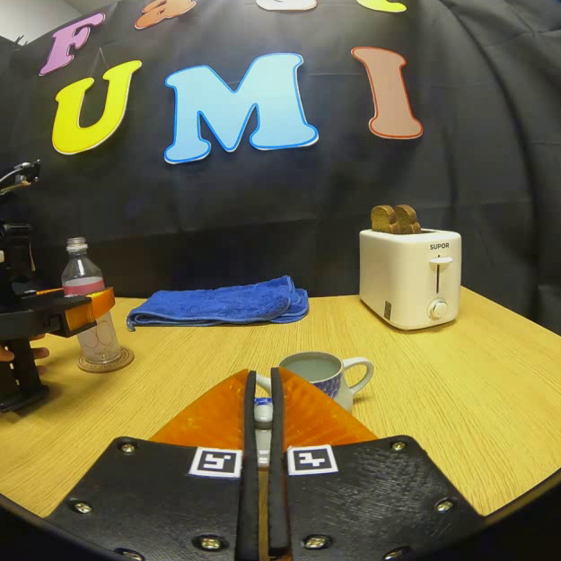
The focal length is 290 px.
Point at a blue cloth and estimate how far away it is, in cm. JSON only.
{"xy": [260, 302], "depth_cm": 53.3}
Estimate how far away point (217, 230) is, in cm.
63.4
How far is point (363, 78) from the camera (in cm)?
56.3
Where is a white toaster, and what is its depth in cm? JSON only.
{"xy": [407, 261], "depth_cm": 37.3}
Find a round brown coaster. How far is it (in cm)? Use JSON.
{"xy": [125, 358], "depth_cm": 35.5}
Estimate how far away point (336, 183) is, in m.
0.599
